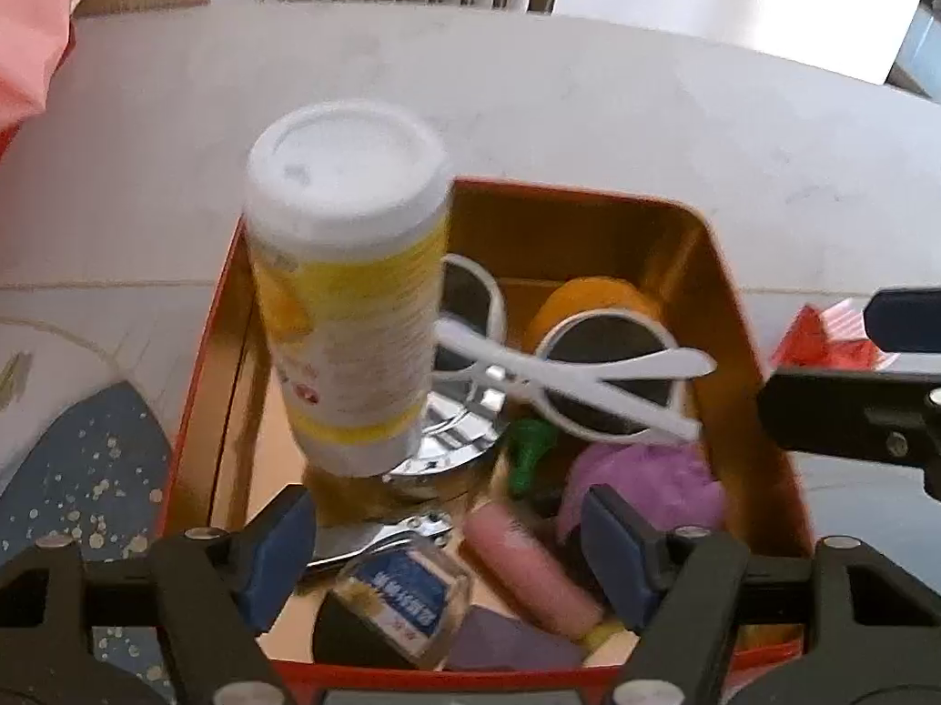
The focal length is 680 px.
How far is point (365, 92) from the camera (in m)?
0.409
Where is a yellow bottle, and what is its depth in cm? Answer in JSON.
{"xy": [349, 286], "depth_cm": 13.8}
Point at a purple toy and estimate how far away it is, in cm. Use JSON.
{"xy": [649, 481], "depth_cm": 19.2}
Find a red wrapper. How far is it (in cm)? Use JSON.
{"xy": [822, 340], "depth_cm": 28.5}
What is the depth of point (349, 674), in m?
0.143
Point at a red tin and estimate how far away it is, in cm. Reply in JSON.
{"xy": [731, 313], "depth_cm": 23.5}
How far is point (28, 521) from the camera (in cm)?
21.3
